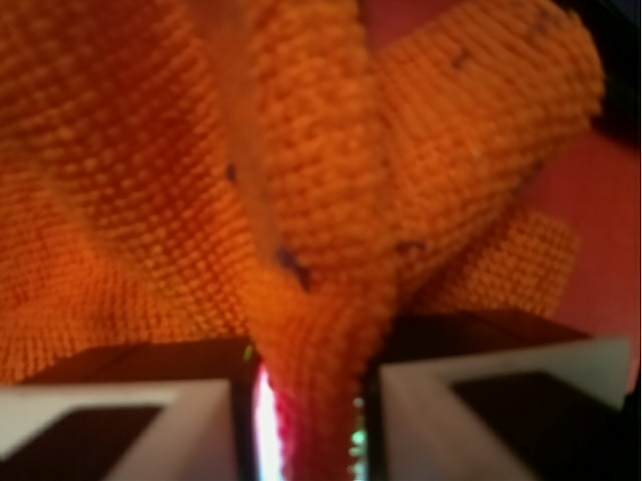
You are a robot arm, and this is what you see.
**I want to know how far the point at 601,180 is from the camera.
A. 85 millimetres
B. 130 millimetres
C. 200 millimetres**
A

